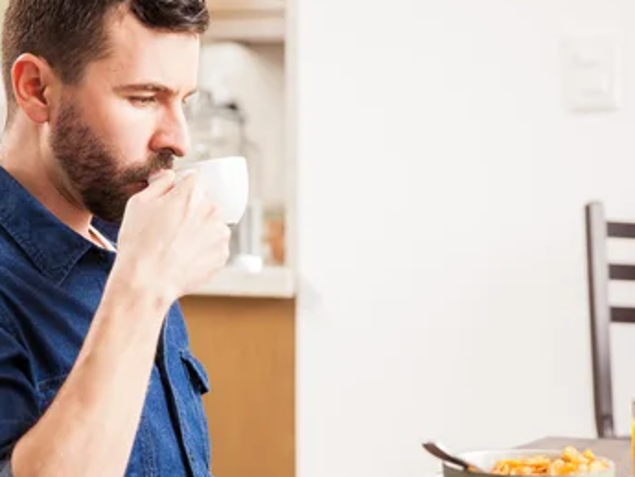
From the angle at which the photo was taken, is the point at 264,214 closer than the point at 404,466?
No

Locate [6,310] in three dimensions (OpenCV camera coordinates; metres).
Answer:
(-0.28, 0.06, 1.33)

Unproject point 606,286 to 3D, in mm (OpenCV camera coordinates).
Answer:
(514, 86, 2650)

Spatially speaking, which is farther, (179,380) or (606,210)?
(606,210)

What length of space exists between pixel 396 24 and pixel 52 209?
1.63 m

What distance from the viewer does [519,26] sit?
114 inches

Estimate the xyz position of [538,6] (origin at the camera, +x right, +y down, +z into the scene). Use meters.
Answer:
(0.43, -0.45, 2.89)

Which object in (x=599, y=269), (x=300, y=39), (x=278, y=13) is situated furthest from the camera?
(x=278, y=13)

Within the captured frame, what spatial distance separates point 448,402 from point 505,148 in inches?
20.5

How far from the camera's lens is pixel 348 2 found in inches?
120

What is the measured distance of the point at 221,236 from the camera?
1363mm

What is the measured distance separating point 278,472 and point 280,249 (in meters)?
0.57

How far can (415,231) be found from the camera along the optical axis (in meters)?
3.00

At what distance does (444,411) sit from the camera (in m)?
2.99

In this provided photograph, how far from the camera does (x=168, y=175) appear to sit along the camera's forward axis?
54.8 inches

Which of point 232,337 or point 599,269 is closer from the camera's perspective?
point 599,269

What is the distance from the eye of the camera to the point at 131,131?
4.69 feet

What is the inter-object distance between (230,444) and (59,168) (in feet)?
6.16

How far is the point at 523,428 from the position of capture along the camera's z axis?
293cm

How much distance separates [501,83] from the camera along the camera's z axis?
9.59 feet

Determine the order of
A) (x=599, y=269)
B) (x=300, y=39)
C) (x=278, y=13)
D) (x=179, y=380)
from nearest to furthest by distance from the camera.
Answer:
(x=179, y=380), (x=599, y=269), (x=300, y=39), (x=278, y=13)

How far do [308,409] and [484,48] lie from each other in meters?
0.84

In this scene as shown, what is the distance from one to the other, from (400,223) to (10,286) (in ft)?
5.68
